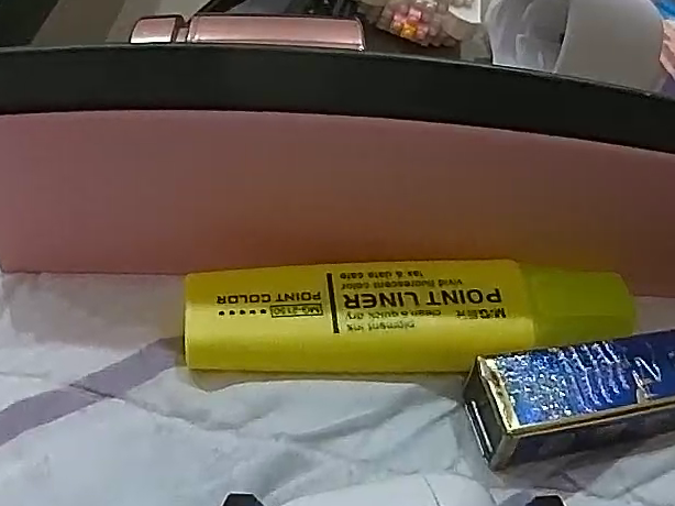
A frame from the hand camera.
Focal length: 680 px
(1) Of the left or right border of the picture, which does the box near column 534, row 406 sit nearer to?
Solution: right
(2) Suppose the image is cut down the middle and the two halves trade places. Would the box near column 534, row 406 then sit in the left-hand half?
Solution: yes
